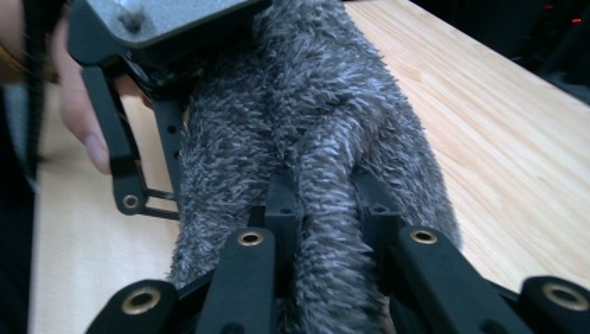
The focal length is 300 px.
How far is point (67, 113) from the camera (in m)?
0.119
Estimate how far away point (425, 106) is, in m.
0.355
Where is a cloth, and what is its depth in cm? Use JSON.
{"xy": [313, 105], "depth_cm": 9.2}
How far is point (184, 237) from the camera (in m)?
0.093
